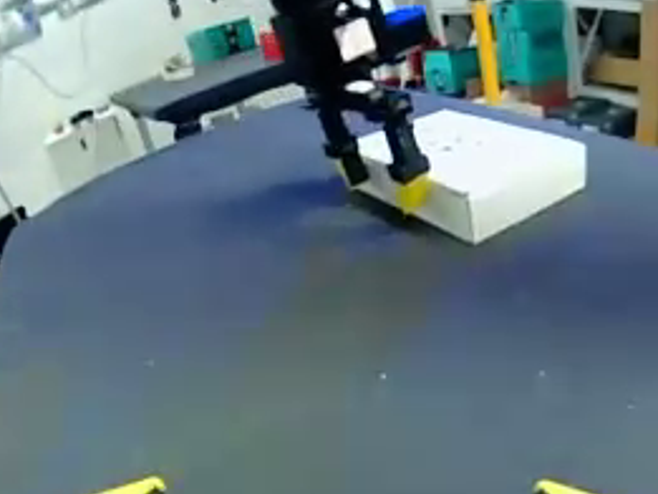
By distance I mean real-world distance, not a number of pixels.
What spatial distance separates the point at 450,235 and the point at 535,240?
73mm

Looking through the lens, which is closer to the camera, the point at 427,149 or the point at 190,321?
the point at 190,321

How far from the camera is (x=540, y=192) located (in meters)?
0.424

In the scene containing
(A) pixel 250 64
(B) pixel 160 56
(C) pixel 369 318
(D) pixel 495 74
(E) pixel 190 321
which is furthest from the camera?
(B) pixel 160 56

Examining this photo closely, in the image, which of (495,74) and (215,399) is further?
(495,74)

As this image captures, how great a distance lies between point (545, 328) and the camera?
11.98 inches

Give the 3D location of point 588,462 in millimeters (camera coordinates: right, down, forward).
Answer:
(124, 101, 214)

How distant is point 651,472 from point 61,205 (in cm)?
89.1

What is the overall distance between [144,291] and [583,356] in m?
0.372

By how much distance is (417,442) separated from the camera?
255 millimetres

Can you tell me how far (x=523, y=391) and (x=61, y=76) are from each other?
3335 mm

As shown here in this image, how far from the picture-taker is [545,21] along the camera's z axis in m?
2.551

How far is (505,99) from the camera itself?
2804mm

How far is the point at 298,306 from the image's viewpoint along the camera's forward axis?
1.279 feet

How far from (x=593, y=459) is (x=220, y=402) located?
0.219 metres

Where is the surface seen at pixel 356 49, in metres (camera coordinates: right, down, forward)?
(0.019, -0.143, 0.361)

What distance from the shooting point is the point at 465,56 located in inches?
112.17

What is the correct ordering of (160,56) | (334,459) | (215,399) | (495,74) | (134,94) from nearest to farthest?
1. (334,459)
2. (215,399)
3. (495,74)
4. (134,94)
5. (160,56)

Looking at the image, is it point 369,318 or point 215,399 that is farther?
point 369,318

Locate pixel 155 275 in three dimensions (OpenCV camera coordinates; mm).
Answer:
(-169, 27, 494)

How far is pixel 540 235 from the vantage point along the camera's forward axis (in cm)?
39.6

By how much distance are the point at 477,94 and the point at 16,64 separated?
2.750 meters

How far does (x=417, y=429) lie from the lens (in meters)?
0.262
